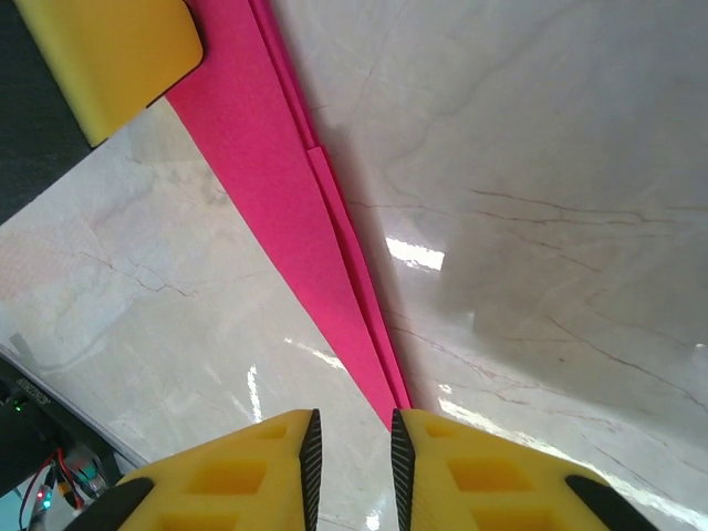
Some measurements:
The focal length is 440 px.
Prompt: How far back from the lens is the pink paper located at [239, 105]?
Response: Looking through the camera, the pink paper located at [239, 105] is about 4.4 in away.

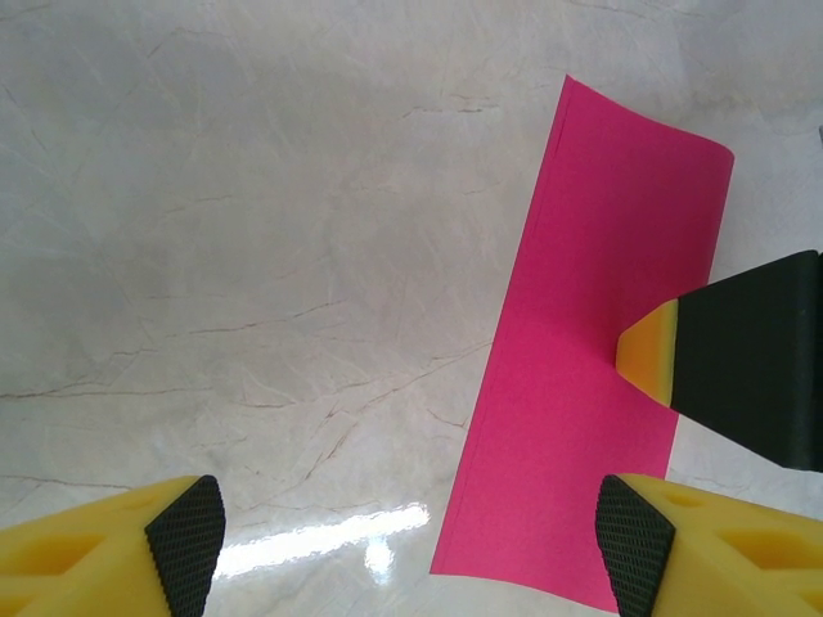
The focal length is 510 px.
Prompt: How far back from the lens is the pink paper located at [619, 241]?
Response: Looking through the camera, the pink paper is about 8.3 in away.

